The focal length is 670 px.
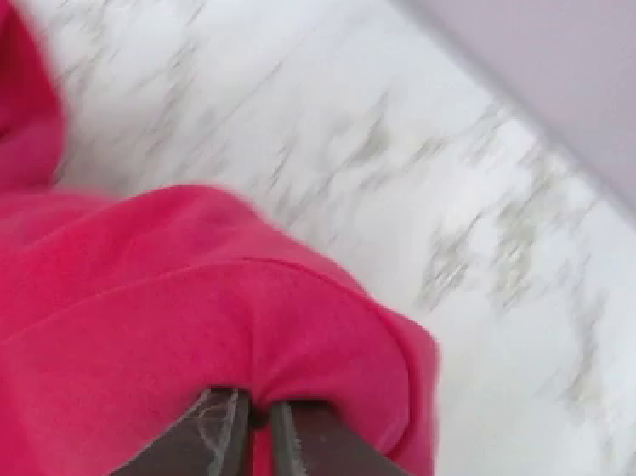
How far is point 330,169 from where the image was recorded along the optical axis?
38.1 centimetres

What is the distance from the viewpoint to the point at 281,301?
115 millimetres

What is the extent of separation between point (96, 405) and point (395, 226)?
27.1 centimetres

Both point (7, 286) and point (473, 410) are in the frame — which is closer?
point (7, 286)

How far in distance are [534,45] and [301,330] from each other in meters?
0.317

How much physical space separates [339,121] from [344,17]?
0.066 meters

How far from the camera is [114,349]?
129 mm

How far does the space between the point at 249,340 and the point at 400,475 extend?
0.137ft

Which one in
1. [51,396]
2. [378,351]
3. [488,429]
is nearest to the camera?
[378,351]

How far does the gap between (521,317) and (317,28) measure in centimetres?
20.7

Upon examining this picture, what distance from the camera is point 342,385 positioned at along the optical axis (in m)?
0.112

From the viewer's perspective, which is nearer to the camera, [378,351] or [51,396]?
[378,351]

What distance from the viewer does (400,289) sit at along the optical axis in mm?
376

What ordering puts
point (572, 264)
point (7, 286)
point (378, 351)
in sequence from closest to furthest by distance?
point (378, 351)
point (7, 286)
point (572, 264)

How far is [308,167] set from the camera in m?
0.378

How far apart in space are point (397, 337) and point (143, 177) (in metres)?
0.261

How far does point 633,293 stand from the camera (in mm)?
416

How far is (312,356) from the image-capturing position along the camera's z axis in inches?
4.43

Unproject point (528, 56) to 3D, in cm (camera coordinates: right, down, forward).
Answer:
(11.8, -10.2, 39.0)

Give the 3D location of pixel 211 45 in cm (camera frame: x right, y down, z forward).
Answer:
(-6.1, -10.9, 37.9)

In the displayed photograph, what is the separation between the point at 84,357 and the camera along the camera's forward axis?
0.436 ft

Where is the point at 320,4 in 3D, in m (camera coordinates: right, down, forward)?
(0.001, -0.139, 0.403)

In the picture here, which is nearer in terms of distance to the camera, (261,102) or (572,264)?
(261,102)
